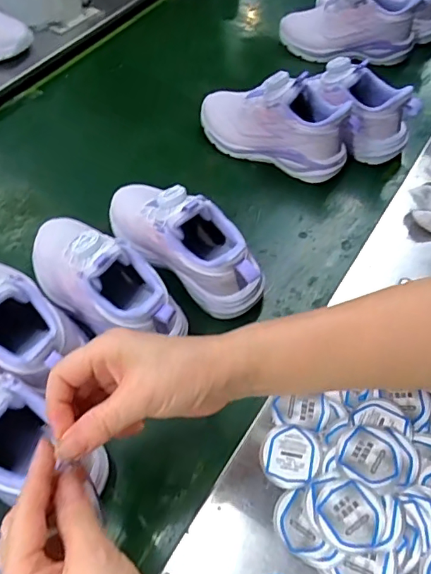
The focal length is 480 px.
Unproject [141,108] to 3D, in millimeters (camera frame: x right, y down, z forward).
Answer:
(-105, -258, 680)

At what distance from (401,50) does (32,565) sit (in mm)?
781

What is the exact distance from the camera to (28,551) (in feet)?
0.850

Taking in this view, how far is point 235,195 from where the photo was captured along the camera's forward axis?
0.593m

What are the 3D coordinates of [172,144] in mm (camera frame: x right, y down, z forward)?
(-57, -192, 635)

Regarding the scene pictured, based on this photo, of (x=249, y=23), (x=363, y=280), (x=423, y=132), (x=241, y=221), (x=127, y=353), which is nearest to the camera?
(x=127, y=353)

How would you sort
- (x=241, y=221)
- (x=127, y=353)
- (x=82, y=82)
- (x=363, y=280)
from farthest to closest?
1. (x=82, y=82)
2. (x=241, y=221)
3. (x=363, y=280)
4. (x=127, y=353)

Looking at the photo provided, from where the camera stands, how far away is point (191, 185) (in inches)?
23.73

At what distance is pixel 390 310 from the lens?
32.2 centimetres

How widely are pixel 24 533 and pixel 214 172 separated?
457 millimetres

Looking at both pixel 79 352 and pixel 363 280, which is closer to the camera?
pixel 79 352

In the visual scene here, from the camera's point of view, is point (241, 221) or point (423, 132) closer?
point (241, 221)

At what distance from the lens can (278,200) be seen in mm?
592

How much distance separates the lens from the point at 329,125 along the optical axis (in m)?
0.535

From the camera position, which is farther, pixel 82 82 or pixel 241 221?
pixel 82 82

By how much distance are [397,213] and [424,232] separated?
0.043 metres

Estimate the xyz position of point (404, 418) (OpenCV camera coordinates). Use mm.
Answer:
(152, 104, 390)

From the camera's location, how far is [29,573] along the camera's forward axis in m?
0.251

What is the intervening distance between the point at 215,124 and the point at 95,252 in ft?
0.953

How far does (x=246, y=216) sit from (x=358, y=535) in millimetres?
346

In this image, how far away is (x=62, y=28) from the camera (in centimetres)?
78.3

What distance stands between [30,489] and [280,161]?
0.455m

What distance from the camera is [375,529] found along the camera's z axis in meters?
0.351
